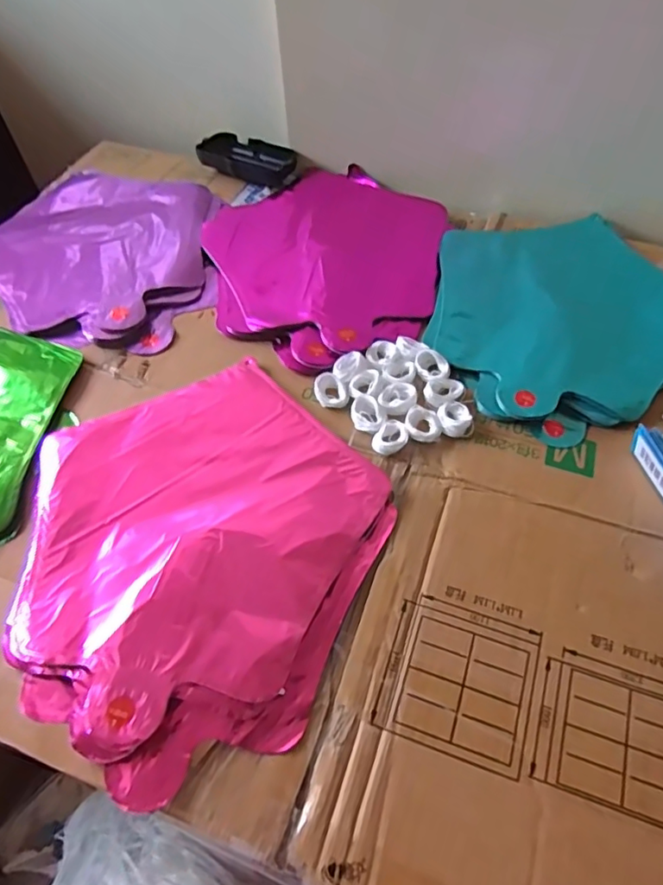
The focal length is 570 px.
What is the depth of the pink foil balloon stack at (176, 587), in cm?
36.8
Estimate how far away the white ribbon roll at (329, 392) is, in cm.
42.5
